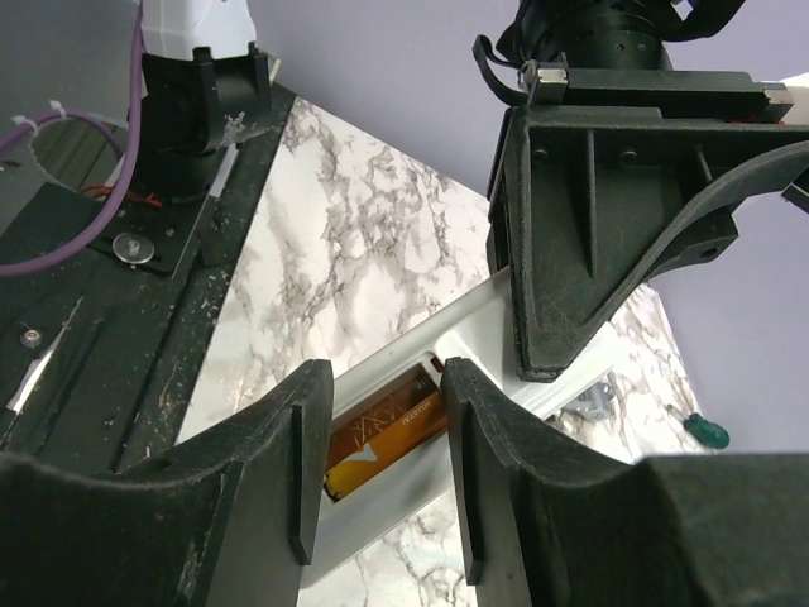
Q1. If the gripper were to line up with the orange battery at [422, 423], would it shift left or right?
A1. right

